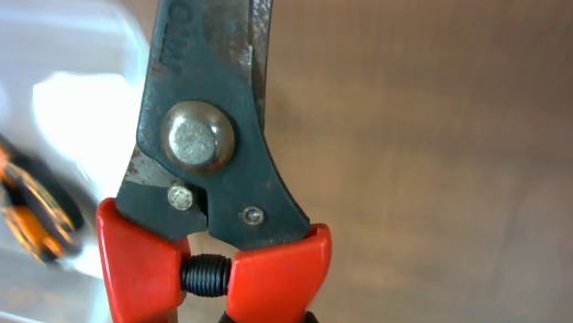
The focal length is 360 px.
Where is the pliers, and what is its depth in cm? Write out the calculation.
Position in the image: (203, 185)
Endpoints: (98, 231), (287, 191)
Span in pixels = sqrt((287 - 98)^2 + (231 - 191)^2) = 193 px
Physical span: about 4.3 cm
Depth = focal length * physical span / span in pixels = 360 * 4.3 / 193 = 8.0 cm
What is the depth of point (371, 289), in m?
0.26
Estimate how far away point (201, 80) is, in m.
0.07
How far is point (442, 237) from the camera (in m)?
0.25
